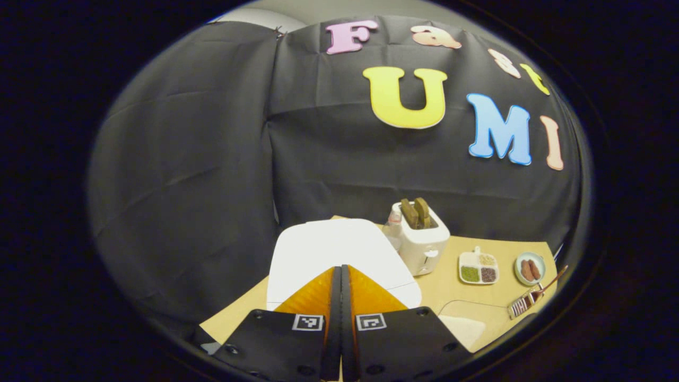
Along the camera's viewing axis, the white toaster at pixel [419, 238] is 39.9 centimeters out.
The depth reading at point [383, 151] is 68.4 centimeters.
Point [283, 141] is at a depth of 84.1 centimeters.
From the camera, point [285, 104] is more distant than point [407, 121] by 16.0 centimeters.
